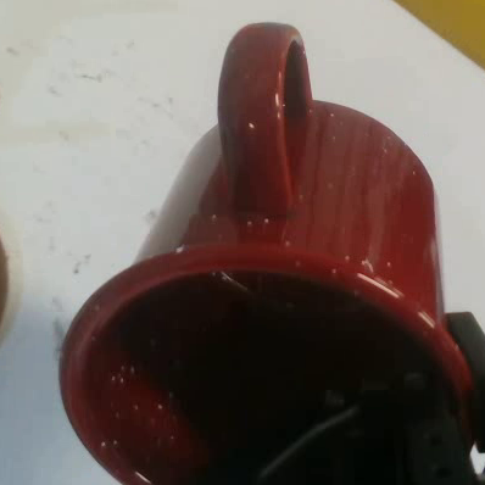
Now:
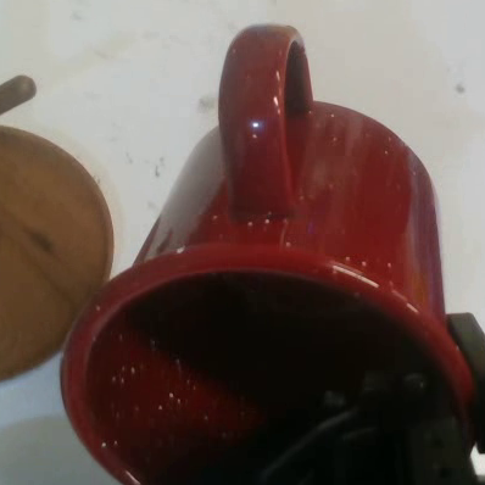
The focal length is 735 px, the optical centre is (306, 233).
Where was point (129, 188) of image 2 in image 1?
[41, 273]
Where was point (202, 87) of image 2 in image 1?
[154, 199]
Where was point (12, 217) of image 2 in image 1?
out of view
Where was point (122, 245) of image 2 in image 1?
[7, 333]
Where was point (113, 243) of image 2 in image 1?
out of view
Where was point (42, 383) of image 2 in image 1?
out of view
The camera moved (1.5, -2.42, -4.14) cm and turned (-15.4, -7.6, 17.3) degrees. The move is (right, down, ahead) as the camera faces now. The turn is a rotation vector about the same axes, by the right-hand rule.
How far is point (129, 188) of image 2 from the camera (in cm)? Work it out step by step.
In image 1: (41, 273)
Lens distortion: small
Without the rotation = (41, 273) rotated by (15.4, 7.6, -17.3) degrees = (138, 139)
Shift in y = 139 - 188 = -49 px
Pixels from centre = 139 - 233 = -94 px
Depth = (focal length · move down - pixels from centre · move ahead) / shift = (735 · (-2.42) - (-94) · (-4.14)) / (-49) = (-1778.7 - 389.16) / (-49) = -2167.86 / (-49) = 44.2 cm
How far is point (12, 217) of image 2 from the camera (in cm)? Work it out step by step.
In image 1: out of view, so can't triangulate
Depth by eye ≈ 42.7 cm
